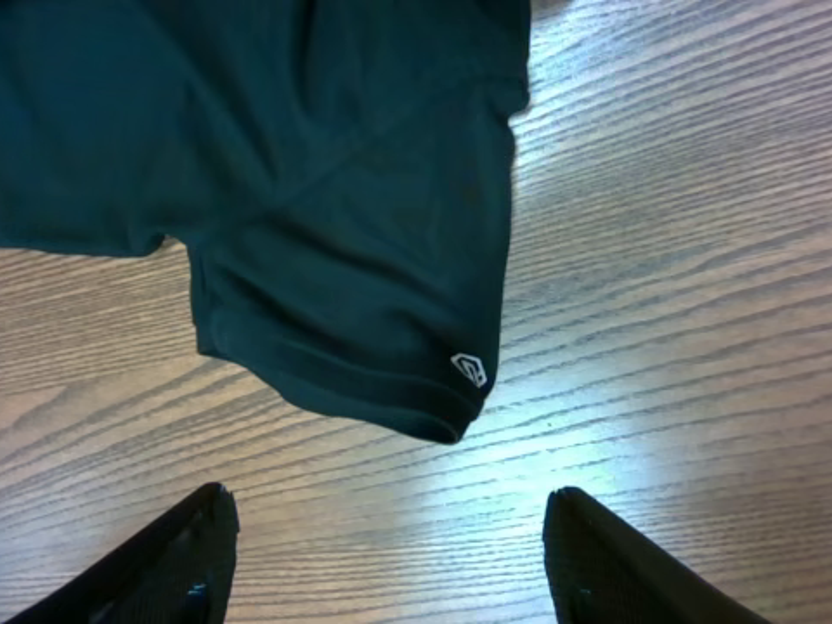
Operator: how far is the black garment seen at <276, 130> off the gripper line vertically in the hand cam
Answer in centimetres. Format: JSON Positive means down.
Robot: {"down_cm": -4.1}
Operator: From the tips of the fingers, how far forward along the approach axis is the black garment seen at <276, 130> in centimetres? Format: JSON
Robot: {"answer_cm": 17.4}
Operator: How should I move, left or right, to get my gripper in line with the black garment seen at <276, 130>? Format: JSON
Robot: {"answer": "left"}
